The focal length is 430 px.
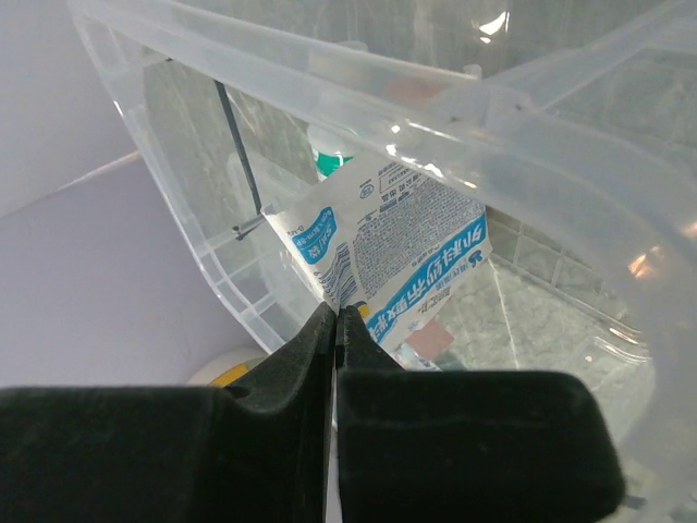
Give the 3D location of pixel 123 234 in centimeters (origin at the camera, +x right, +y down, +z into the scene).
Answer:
(-44.9, -4.6, 81.9)

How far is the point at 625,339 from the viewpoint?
0.197 metres

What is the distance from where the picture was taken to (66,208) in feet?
2.592

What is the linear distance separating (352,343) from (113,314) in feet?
2.724

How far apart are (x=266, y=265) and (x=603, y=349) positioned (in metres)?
0.183

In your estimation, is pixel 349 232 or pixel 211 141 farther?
pixel 211 141

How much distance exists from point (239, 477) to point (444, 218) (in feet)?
0.426

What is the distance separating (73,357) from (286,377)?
2.794ft

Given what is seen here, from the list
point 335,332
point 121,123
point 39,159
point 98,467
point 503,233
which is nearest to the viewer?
point 98,467

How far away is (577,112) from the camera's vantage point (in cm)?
15.8

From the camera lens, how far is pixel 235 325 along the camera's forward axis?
2.862 ft

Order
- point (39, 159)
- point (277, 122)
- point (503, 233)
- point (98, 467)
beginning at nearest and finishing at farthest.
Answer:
point (98, 467), point (503, 233), point (277, 122), point (39, 159)

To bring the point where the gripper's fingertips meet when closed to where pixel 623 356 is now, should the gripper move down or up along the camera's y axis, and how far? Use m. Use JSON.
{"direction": "down", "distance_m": 0.030}

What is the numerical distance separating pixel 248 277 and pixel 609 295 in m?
0.183

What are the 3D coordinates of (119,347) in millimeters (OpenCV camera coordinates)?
(-441, 164, 788)

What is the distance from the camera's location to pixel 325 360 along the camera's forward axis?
0.096m

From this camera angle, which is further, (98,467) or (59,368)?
(59,368)

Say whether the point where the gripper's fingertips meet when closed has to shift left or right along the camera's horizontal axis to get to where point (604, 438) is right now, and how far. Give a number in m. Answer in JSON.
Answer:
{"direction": "right", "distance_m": 0.021}

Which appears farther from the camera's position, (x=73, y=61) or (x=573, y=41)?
(x=73, y=61)

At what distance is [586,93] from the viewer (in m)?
0.152

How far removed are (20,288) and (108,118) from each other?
0.343m

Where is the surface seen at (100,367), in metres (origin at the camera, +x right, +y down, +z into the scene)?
(-0.466, 0.199, 0.772)

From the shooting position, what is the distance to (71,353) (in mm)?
758

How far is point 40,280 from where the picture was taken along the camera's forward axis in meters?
0.757

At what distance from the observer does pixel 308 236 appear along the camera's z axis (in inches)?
4.74

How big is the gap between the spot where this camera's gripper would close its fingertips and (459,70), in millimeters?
118

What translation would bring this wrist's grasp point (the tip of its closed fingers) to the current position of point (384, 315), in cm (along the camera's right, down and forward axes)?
(1.4, 0.5, 1.7)
